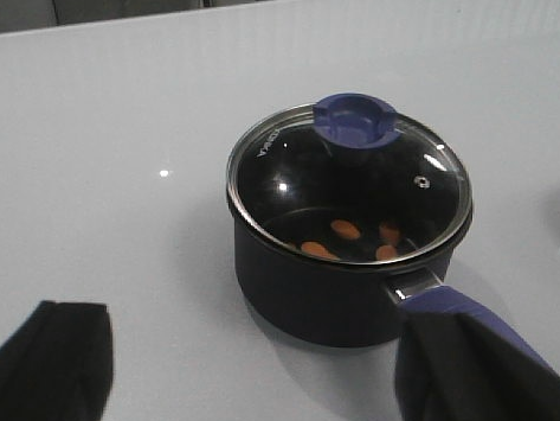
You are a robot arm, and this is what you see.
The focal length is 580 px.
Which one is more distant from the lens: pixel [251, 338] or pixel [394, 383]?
pixel [251, 338]
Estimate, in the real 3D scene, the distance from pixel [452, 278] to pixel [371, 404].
approx. 0.139 metres
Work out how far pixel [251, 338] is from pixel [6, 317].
approx. 0.184 metres
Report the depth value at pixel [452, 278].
approx. 0.474 metres
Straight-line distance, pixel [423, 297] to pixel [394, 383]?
approx. 0.244 metres
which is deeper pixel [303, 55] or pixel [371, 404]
pixel [303, 55]
